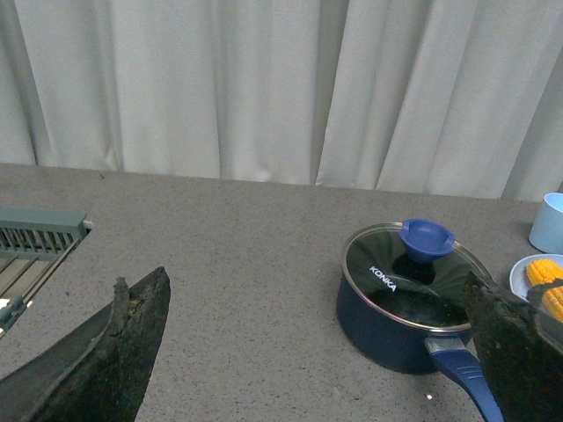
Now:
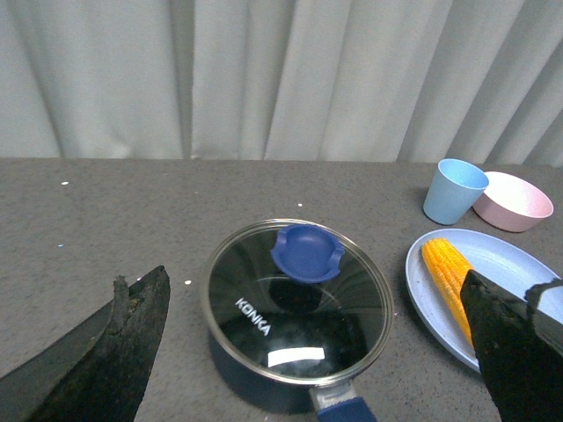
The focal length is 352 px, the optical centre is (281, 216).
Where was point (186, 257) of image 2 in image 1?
[315, 253]
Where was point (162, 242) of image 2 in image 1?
[297, 241]
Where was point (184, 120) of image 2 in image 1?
[315, 154]
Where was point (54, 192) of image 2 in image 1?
[218, 200]
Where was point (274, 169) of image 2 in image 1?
[385, 197]
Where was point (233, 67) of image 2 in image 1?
[359, 113]
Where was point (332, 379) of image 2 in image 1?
[444, 330]
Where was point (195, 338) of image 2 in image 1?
[326, 308]
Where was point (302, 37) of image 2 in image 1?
[418, 89]
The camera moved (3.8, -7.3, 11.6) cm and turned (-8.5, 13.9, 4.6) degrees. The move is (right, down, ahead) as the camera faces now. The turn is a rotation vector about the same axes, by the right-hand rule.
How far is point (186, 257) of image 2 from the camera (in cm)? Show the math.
In image 1: (315, 253)
Lens distortion: small
Corrected for the turn = (315, 253) rotated by (8.5, -13.9, -4.6) degrees = (230, 201)
Disparity in y = 201 - 257 = -56 px
Pixels from centre = 201 - 216 = -15 px
Depth = (focal length * move down - pixels from centre * move ahead) / disparity = (352 * (-7.3) - (-15) * 11.6) / (-56) = (-2569.6 - (-174)) / (-56) = -2395.6 / (-56) = 42.8 cm
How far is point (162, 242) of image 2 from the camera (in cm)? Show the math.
In image 1: (297, 241)
Lens distortion: small
Corrected for the turn = (297, 241) rotated by (8.5, -13.9, -4.6) degrees = (210, 191)
Disparity in y = 191 - 242 = -51 px
Pixels from centre = 191 - 216 = -25 px
Depth = (focal length * move down - pixels from centre * move ahead) / disparity = (352 * (-7.3) - (-25) * 11.6) / (-51) = (-2569.6 - (-290)) / (-51) = -2279.6 / (-51) = 44.7 cm
